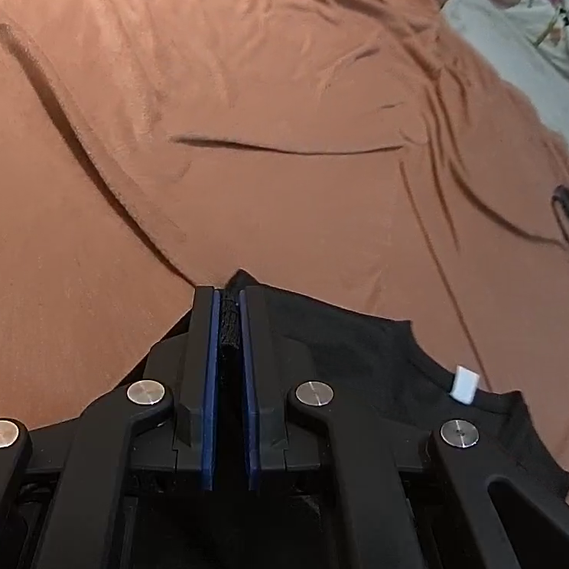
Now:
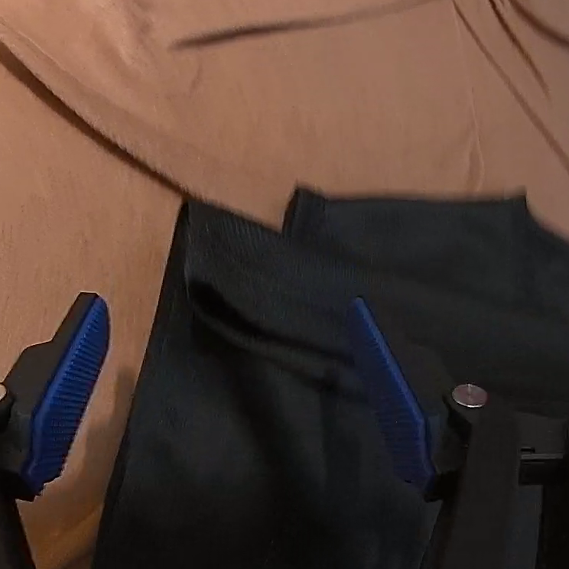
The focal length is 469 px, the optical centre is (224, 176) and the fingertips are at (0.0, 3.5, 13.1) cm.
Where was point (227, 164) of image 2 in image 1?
[191, 239]
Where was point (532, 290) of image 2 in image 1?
[400, 399]
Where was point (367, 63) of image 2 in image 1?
[313, 193]
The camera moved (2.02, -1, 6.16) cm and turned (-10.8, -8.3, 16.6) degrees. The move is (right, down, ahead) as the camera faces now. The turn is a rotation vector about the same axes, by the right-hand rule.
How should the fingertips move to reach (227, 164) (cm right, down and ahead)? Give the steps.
Same point in image 1: (191, 239)
Lens distortion: small
Without the rotation = (191, 239) rotated by (10.8, 8.3, -16.6) degrees = (265, 148)
Disparity in x = 265 - 227 = 38 px
Pixels from centre = 265 - 224 = 41 px
Depth = (focal length × move right - pixels from centre × move ahead) / disparity = (469 × 2.02 - 41 × 6.16) / 38 = (947.38 - 252.56) / 38 = 694.82 / 38 = 18.3 cm
Right of the camera = (x - centre x) × depth / focal length = (227 - 224) × 18.3 / 469 = 0.1 cm
Down from the camera = (y - centre y) × depth / focal length = (164 - 176) × 18.3 / 469 = -0.5 cm
Offset = (right, down, depth) - fingertips = (0.1, -0.5, 18.3) - (0.0, 3.5, 13.1) = (0.1, -4.0, 5.2) cm
Would closing now pinch that exact spot? no
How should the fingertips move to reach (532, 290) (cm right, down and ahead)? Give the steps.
Same point in image 1: (400, 399)
Lens distortion: too large to triangulate
Estimated depth ≈ 19.7 cm
Right of the camera ≈ 15.7 cm
Down from the camera ≈ 5.8 cm
Offset = (right, down, depth) - fingertips = (15.7, 5.8, 19.7) - (0.0, 3.5, 13.1) = (15.7, 2.3, 6.6) cm
Would closing now pinch that exact spot? no
